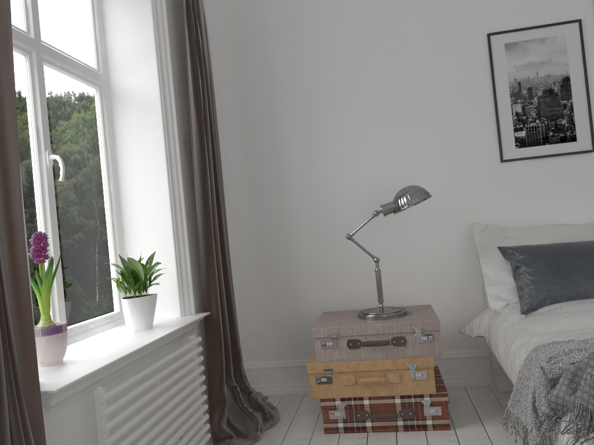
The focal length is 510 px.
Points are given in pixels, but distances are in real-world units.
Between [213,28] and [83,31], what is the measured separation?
3.57 ft

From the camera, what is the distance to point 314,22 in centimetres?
340

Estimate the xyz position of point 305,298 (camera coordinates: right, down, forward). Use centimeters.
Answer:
(6, 50, 340)

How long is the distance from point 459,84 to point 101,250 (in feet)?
7.68

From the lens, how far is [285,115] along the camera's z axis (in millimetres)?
3431

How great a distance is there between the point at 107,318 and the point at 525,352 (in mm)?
1938

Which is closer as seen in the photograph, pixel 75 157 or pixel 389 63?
pixel 75 157

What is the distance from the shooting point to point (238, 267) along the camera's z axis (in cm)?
348

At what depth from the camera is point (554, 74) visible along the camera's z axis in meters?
3.14

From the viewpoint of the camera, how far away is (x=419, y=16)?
129 inches

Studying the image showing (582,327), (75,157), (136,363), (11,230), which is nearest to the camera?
(11,230)

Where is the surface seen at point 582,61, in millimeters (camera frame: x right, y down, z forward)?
(1729, -974, 3112)

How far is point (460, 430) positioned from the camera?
2.55m

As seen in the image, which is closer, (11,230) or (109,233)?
(11,230)

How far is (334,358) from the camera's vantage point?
8.72 feet

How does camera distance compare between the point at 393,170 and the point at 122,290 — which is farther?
the point at 393,170

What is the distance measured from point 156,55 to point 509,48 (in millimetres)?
2117

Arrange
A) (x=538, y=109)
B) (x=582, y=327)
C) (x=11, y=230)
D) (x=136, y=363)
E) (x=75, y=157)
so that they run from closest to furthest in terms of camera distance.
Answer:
(x=11, y=230) < (x=136, y=363) < (x=582, y=327) < (x=75, y=157) < (x=538, y=109)

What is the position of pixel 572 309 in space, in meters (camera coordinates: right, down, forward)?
(1.28, 0.40, 2.38)

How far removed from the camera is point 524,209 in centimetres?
317

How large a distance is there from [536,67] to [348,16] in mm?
1221

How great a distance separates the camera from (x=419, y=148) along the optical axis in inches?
129

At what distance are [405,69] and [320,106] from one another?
59cm
